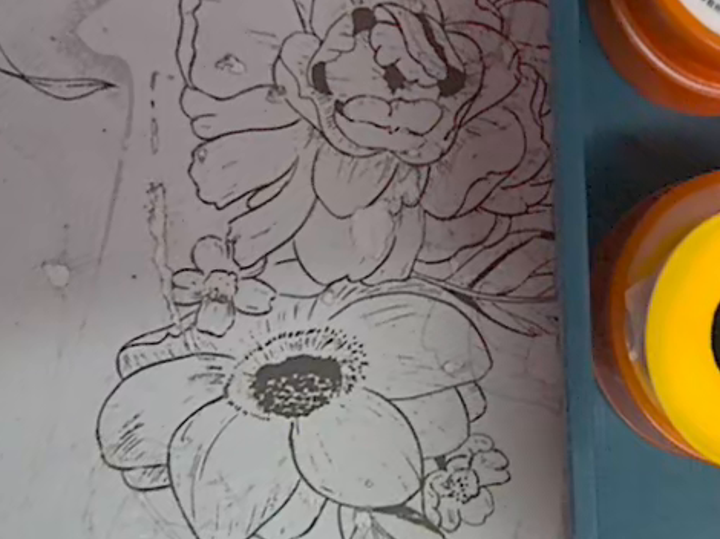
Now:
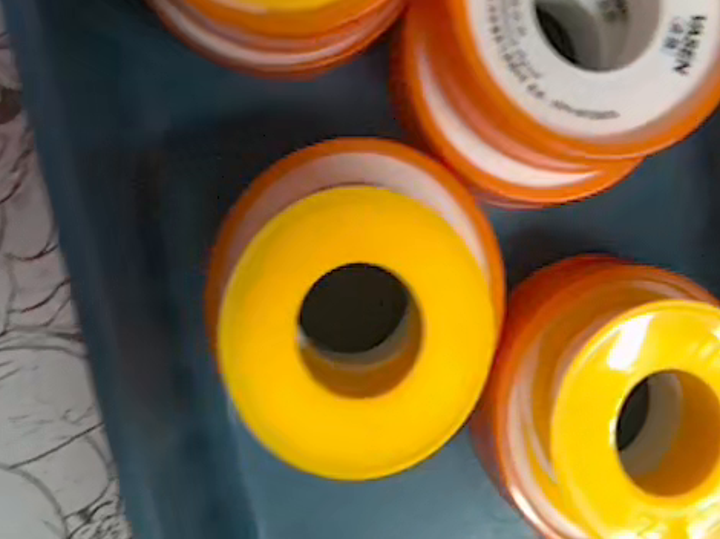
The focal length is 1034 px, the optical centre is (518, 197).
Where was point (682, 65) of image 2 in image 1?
out of view
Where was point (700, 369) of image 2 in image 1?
out of view
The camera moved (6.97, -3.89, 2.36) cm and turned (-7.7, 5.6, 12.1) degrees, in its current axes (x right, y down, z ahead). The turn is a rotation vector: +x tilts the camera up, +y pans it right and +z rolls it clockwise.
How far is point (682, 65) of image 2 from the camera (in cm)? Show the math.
Same point in image 1: out of view, so can't triangulate
Estimated depth: about 23.7 cm
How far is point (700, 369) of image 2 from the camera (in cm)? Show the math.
Same point in image 1: out of view, so can't triangulate
Estimated depth: about 23.9 cm
